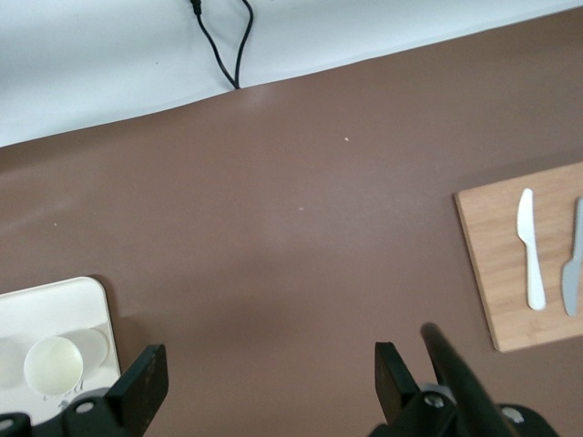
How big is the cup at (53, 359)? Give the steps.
Actual size ~ 7.6 cm
Opposite edges: (53, 337), (53, 395)
Size in the image = 395 - 337 = 58 px
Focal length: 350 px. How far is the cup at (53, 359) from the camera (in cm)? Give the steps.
Depth = focal length * actual size / size in the image = 350 * 7.6 / 58 = 45.9 cm
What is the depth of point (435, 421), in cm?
9.4
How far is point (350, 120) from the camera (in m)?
0.539
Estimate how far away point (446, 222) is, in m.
0.525
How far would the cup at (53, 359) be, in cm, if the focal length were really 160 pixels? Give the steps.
Depth = focal length * actual size / size in the image = 160 * 7.6 / 58 = 21.0 cm
